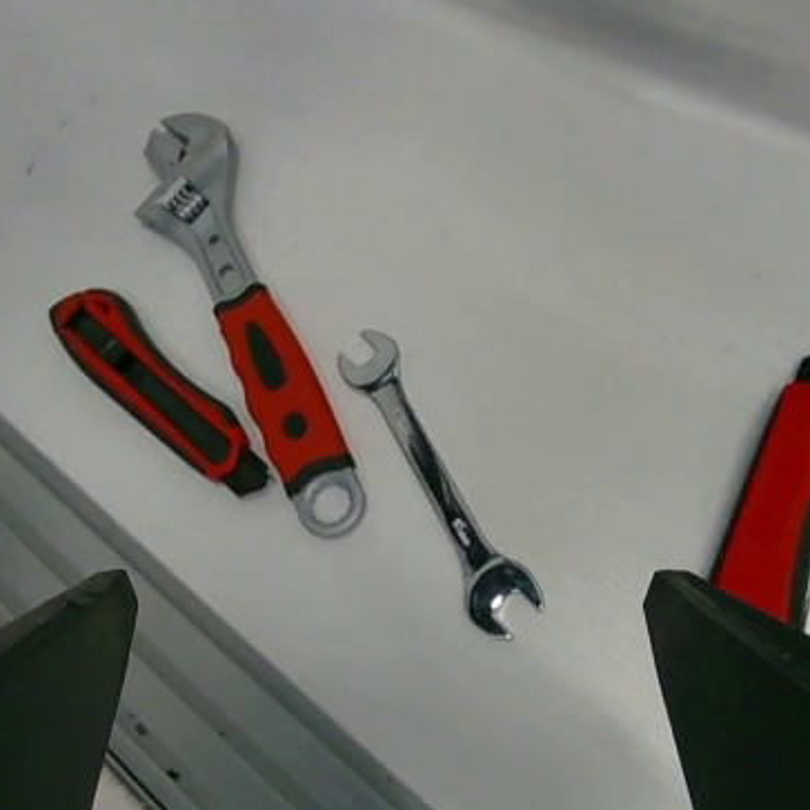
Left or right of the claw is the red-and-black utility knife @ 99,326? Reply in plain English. Should be left.
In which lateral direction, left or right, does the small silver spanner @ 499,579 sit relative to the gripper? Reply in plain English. Right, judging by the image.
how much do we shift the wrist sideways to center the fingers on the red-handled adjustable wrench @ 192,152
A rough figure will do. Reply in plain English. Maybe 10 cm to the left.
